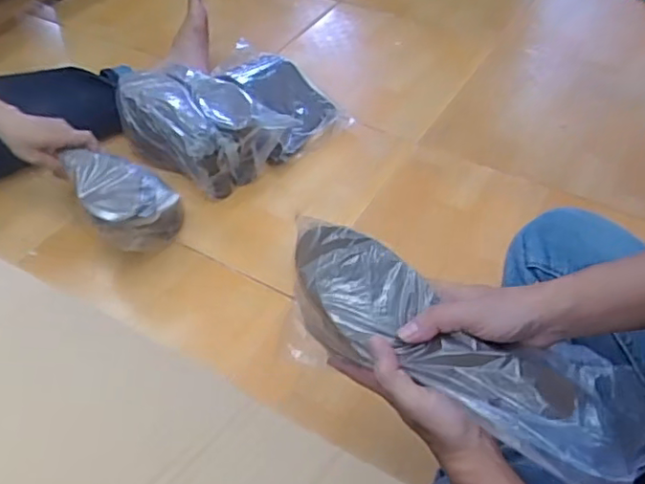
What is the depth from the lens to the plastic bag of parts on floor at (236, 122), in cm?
106.3
